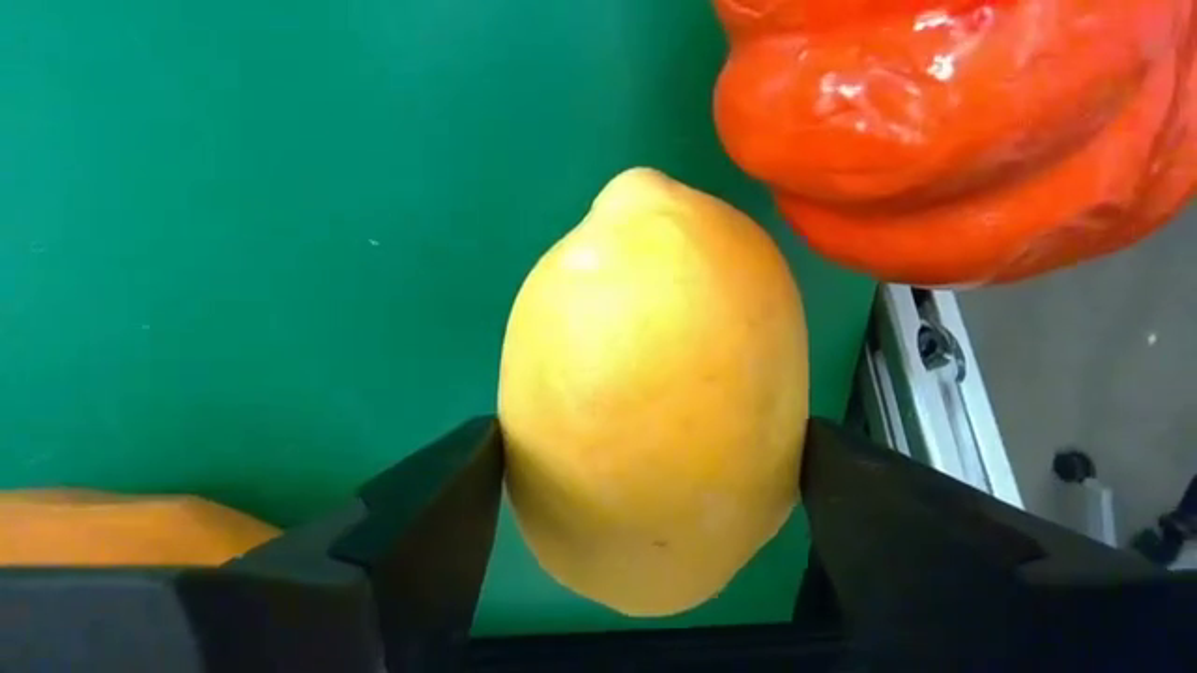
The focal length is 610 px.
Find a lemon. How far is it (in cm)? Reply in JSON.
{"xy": [653, 389], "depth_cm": 8.6}
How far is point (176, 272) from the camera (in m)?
0.12
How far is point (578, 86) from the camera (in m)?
0.11
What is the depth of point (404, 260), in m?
0.12
